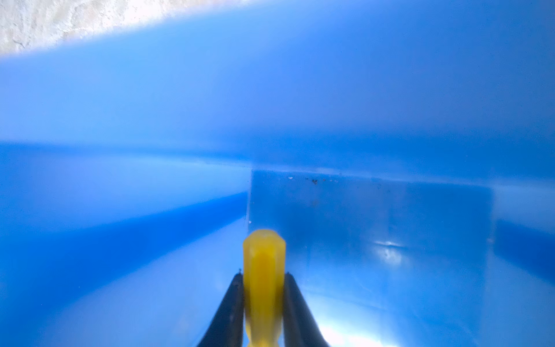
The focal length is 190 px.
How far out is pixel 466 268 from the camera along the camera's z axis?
0.100 m

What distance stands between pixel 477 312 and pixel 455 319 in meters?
0.010

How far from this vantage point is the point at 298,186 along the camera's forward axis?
12.8 centimetres

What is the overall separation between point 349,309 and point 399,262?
0.040m

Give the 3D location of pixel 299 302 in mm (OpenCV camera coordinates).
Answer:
(14, 48, 77)

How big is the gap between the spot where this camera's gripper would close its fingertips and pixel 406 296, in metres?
0.084

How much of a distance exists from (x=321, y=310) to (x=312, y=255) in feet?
0.106

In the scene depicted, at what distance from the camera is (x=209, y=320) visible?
0.322 ft

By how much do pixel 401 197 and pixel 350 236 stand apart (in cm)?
3.5

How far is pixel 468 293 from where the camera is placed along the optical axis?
3.94 inches

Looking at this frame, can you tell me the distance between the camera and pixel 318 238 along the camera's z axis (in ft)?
0.408

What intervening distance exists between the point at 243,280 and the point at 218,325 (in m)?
0.024

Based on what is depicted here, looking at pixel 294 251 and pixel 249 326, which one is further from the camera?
pixel 294 251

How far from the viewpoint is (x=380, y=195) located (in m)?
0.113

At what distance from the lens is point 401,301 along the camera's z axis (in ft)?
0.362

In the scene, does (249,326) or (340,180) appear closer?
(249,326)

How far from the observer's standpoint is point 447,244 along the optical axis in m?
0.103

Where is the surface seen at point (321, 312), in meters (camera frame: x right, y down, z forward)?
(0.037, 0.083, 0.124)

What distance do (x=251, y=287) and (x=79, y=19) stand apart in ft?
0.897

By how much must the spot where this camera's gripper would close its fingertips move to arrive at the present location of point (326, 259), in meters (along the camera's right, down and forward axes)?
(0.041, 0.001, 0.029)

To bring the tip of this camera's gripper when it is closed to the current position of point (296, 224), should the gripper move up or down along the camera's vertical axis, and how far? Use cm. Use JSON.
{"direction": "up", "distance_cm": 1.9}

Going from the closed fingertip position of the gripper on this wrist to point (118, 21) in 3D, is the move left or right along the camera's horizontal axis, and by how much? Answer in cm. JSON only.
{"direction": "left", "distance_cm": 12.7}

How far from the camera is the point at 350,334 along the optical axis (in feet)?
0.390

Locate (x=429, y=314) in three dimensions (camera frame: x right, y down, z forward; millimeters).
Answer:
(90, 72, 106)
